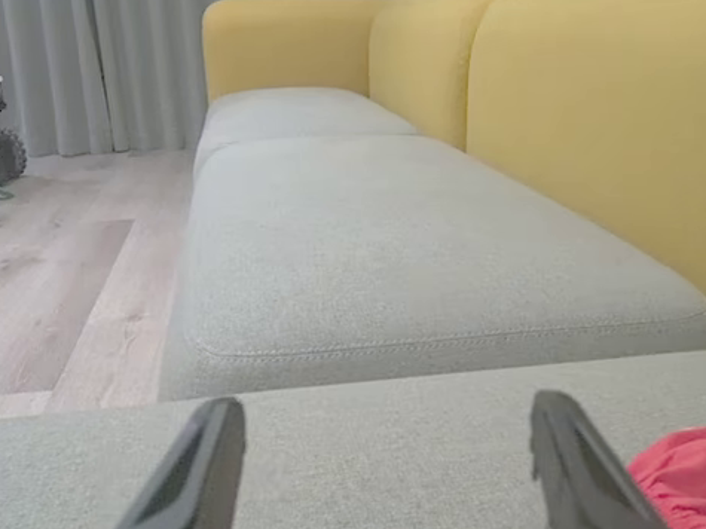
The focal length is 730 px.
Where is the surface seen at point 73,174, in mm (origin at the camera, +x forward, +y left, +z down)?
(3135, 1162, -367)

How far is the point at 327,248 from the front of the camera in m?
0.81

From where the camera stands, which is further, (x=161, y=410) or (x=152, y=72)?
(x=152, y=72)

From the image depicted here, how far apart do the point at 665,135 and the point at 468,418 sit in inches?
23.89

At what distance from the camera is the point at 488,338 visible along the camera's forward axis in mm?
660

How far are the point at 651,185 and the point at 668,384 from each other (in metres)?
0.52

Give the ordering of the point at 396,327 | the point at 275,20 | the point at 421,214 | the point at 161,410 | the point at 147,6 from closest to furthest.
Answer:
the point at 161,410
the point at 396,327
the point at 421,214
the point at 275,20
the point at 147,6

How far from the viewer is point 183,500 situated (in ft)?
0.26

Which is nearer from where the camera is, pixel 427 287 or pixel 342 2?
pixel 427 287

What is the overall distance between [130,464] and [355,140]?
1.21 meters

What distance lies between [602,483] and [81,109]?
3807 mm

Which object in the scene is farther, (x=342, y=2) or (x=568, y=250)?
(x=342, y=2)

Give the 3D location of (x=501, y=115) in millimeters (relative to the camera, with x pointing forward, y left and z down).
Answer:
(1452, -290, -288)

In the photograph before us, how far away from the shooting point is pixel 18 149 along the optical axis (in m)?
3.06

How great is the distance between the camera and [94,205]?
262.4 cm

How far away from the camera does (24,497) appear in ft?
1.22

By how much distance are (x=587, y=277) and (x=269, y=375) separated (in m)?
0.35

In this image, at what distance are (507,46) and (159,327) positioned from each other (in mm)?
896

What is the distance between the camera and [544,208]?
3.312ft

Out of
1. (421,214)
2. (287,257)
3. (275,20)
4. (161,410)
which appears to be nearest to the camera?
(161,410)

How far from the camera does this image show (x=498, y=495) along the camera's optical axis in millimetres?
344

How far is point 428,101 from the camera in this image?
1.93 metres

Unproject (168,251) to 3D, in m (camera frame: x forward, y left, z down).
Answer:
(2.084, 0.516, -0.031)
